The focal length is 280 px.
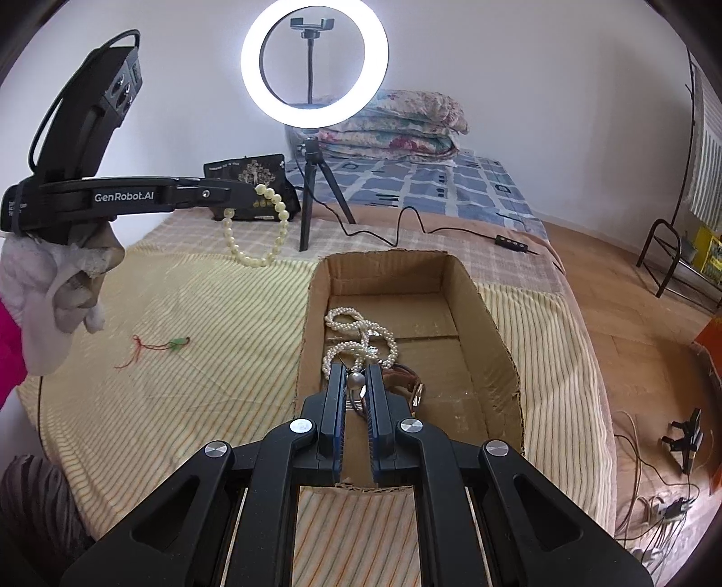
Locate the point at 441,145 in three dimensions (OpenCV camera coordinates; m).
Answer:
(0.355, -0.634, 0.970)

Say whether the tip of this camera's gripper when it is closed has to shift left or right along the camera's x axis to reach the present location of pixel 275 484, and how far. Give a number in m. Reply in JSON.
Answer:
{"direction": "left", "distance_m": 0.019}

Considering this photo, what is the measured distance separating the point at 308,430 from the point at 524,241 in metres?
0.59

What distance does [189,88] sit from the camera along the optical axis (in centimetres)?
53.2

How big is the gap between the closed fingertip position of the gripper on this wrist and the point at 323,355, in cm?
16.6

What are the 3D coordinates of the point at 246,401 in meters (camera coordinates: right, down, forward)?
(-0.109, 0.102, 0.252)

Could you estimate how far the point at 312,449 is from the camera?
2.73 inches

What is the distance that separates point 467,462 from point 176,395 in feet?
1.00

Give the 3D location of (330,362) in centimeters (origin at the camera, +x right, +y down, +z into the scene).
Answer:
(-2.6, 6.4, 28.0)

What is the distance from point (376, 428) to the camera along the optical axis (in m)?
0.08

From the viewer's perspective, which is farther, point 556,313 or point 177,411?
point 556,313

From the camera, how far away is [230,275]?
0.42 metres

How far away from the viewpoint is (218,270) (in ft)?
1.41

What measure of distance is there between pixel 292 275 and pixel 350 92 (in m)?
0.29

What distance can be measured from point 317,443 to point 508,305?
353mm

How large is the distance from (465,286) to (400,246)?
199mm

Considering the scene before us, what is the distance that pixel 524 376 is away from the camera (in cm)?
25.7

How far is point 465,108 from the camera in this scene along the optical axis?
1.17 meters

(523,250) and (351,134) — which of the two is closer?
(523,250)

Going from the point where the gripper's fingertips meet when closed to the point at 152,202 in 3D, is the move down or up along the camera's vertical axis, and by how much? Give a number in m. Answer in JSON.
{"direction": "up", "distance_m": 0.083}

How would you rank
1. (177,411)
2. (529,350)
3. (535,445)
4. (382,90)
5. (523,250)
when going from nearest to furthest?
1. (535,445)
2. (177,411)
3. (529,350)
4. (523,250)
5. (382,90)

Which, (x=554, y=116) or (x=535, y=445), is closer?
(x=535, y=445)

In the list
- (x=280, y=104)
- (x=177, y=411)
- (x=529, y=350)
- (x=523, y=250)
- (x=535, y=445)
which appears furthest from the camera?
(x=523, y=250)

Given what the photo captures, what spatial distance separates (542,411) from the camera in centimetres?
22.2

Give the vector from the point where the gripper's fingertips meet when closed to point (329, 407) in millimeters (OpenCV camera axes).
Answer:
(-10, -2, -43)

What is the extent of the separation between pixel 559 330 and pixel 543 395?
0.12 meters

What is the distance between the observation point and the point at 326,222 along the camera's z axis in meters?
0.55
